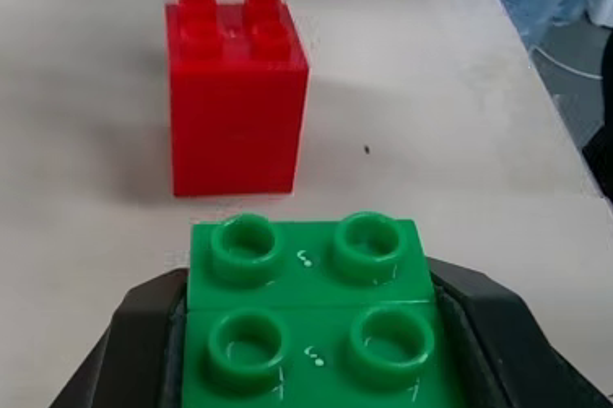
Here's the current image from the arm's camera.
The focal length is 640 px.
Query: How far off is the red cube at pixel (234, 86) from whoever took this picture in m?
Result: 0.14 m.
Query: How far off is the green cube at pixel (311, 366) from whoever took this picture in m?
Result: 0.08 m.
Query: Please work out how wide the red cube at pixel (234, 86) is. Answer in m.
Result: 0.03 m.
Query: Measure longest side of the red cube at pixel (234, 86). Answer in m.
Result: 0.05 m.
